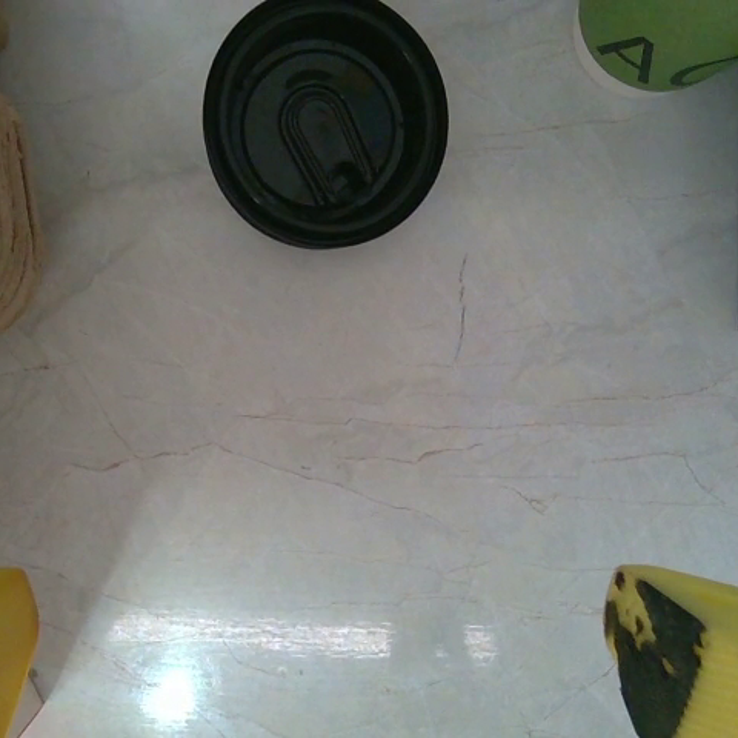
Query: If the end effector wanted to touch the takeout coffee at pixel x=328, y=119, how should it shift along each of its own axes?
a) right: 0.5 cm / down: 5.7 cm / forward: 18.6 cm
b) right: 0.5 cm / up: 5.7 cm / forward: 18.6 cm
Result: b)
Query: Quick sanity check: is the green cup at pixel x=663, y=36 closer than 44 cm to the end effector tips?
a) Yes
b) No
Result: a)
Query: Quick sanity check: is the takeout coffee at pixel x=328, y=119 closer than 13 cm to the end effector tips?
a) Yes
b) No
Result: b)
